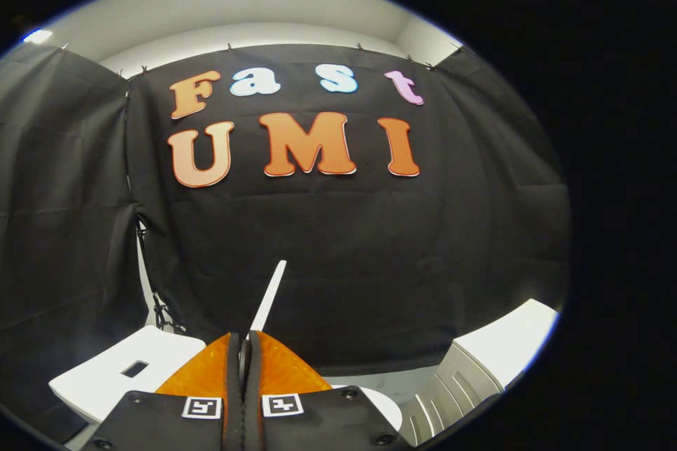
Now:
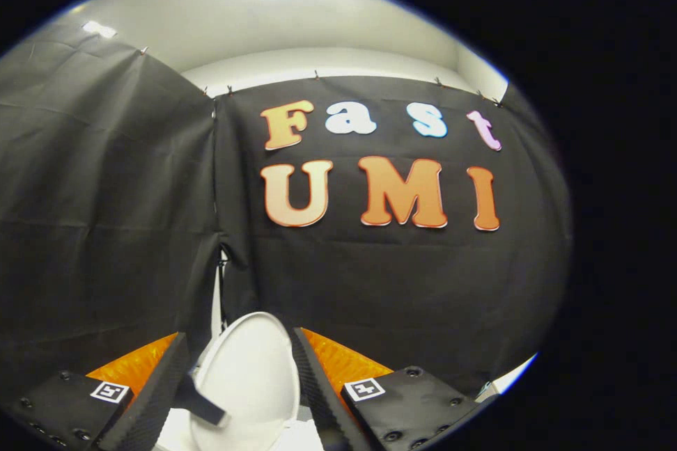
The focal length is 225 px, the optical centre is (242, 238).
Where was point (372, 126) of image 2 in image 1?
[277, 86]
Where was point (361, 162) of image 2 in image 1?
[262, 119]
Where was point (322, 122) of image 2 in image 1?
[227, 88]
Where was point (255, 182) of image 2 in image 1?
[164, 151]
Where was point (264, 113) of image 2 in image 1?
[173, 87]
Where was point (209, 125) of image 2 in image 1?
[122, 104]
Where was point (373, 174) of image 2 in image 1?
[274, 129]
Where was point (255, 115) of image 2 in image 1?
[164, 89]
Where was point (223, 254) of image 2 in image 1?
[141, 224]
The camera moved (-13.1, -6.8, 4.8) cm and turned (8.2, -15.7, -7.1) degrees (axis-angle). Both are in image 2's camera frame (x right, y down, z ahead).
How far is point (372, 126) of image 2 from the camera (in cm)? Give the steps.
Match in image 1: (277, 86)
Lens distortion: too large to triangulate
Depth by eye ~ 81.7 cm
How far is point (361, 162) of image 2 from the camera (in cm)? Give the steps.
Match in image 1: (262, 119)
Lens distortion: too large to triangulate
Depth by eye ~ 87.1 cm
